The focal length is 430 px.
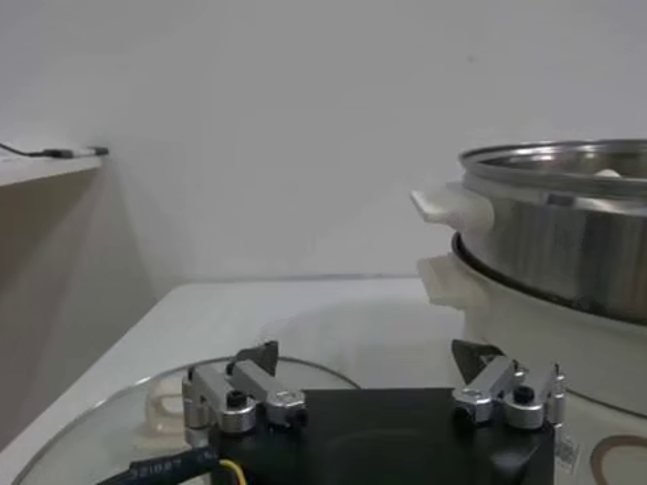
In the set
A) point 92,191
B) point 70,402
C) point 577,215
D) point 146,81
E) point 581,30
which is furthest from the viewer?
point 92,191

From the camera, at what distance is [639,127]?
23.15 inches

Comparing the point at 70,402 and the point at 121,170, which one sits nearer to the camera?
the point at 70,402

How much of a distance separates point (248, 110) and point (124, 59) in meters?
0.188

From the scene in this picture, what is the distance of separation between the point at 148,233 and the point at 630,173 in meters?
0.649

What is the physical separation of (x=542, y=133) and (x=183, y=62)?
20.52 inches

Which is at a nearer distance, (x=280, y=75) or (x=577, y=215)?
(x=577, y=215)

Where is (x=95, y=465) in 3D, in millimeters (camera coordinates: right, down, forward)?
(-174, 171, 336)

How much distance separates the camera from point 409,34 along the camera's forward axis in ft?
1.917

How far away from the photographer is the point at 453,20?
1.879 ft

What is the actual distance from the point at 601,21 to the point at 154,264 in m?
0.740

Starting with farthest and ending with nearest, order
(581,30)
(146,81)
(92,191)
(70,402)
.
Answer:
(92,191)
(146,81)
(581,30)
(70,402)

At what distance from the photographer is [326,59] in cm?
60.5

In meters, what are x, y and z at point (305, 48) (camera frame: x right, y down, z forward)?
(-0.025, -0.269, 0.603)

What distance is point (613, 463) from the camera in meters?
0.232

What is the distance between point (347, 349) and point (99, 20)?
56.4 cm

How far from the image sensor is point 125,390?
1.413 ft

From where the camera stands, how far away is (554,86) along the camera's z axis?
584mm

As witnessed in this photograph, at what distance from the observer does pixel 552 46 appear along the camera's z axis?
0.569m

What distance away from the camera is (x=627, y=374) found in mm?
221

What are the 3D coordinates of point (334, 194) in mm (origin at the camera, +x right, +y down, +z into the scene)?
(17, -73, 659)

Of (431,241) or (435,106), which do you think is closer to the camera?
(435,106)

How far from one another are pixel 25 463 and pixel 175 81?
49.6 centimetres
